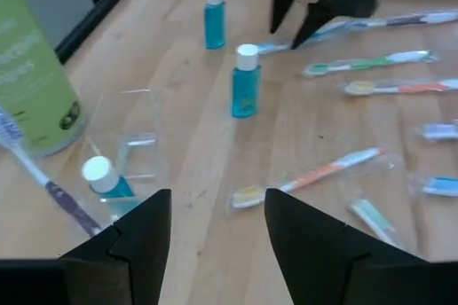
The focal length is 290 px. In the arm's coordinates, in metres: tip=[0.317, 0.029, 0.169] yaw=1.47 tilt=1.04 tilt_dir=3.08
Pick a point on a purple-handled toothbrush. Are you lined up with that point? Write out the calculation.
Purple-handled toothbrush: pixel (28, 159)
Spot straight below the gripper: (215, 300)
Offset right in the image: about -0.128 m
Offset up in the image: about 0.066 m
Image right, in the arm's axes = (cos(yaw), sin(yaw)) = (cos(1.47), sin(1.47)) = (0.101, 0.995)
Image up, in the arm's axes = (-sin(yaw), cos(yaw)) = (-0.995, 0.101)
Move = offset right * image right + offset up * image up = -0.128 * (0.101, 0.995) + 0.066 * (-0.995, 0.101) = (-0.079, -0.121) m
Target = tip + move = (0.317, 0.029) + (-0.079, -0.121) = (0.238, -0.092) m
Distance to move = sqrt((-0.079)^2 + (-0.121)^2) = 0.145 m
Lined up (within 0.02 m)? 0.145 >= 0.02, so no
